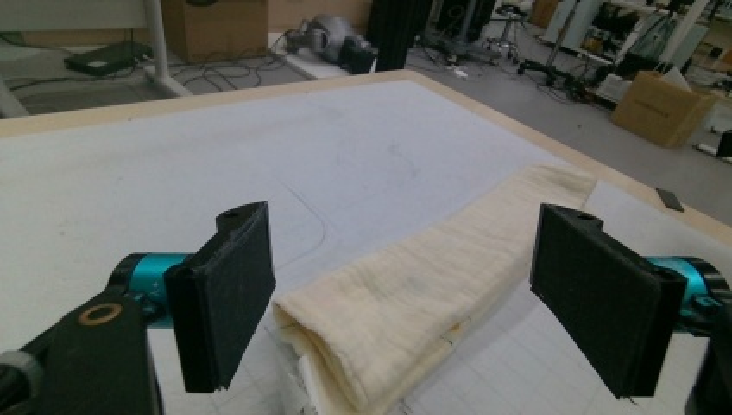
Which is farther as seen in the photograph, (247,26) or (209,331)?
(247,26)

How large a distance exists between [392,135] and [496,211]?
0.17m

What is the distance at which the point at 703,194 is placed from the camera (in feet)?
7.02

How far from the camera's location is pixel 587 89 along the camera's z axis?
2987 mm

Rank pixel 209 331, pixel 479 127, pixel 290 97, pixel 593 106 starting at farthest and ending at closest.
pixel 593 106, pixel 479 127, pixel 290 97, pixel 209 331

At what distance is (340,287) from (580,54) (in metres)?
4.58

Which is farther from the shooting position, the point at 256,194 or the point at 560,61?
the point at 560,61

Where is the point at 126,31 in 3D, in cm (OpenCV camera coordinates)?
(-130.3, -95.5, 202.1)

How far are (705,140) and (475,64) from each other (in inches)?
72.00

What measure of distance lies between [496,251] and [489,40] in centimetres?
404.4

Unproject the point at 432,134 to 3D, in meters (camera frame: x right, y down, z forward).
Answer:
(0.079, -0.088, 0.448)

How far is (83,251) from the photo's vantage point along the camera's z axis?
0.735ft

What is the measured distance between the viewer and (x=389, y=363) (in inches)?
7.20

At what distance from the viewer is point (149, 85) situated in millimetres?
1862

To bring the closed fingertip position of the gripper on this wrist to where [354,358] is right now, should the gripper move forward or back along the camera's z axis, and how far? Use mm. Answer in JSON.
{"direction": "forward", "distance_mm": 61}

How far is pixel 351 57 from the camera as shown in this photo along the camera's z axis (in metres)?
2.42

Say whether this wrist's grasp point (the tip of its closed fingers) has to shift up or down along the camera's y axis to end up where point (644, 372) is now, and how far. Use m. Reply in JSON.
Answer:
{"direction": "down", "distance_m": 0.024}

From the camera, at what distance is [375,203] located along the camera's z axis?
317mm

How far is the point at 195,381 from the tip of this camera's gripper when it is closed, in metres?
0.07

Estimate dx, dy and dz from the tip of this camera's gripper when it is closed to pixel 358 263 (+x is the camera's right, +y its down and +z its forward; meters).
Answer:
(-0.015, 0.027, 0.117)

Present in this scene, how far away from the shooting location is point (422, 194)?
13.43 inches

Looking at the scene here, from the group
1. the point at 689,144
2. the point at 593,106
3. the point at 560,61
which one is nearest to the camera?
the point at 689,144

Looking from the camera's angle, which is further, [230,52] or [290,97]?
[230,52]

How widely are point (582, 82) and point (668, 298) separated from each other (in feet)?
11.89

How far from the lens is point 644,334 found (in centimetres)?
6.9

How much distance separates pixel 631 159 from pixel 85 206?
2804 millimetres

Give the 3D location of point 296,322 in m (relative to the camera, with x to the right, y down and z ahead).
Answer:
(-0.036, 0.059, 0.191)
